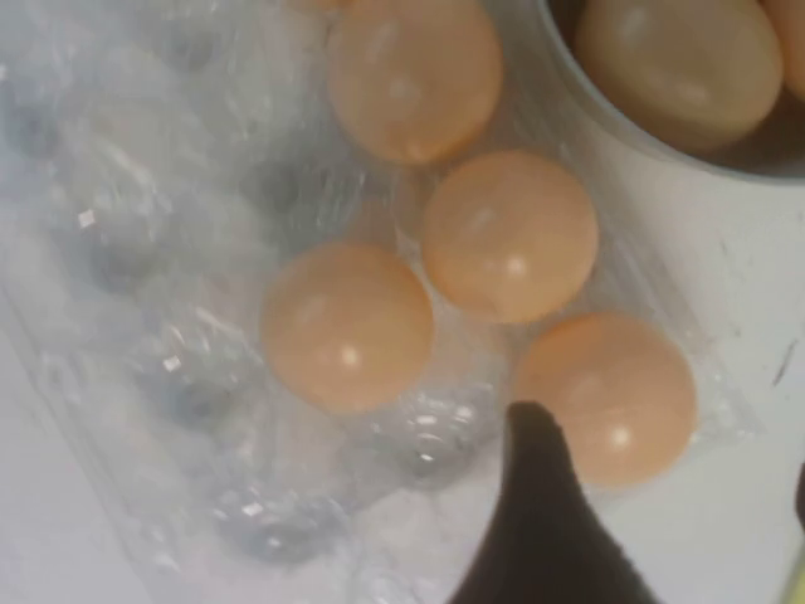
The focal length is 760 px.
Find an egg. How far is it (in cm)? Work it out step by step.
Pixel: (605, 371)
Edges: (555, 325), (671, 463)
Apparent span = √((671 − 555)² + (463 − 325)²) = 180 px
Physical span ≈ 4.3 cm
Depth = focal length × physical span ÷ apparent span = 760 × 4.3 ÷ 180 = 18.2 cm
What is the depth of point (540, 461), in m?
0.092
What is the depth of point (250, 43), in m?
0.223
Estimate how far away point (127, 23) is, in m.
0.226
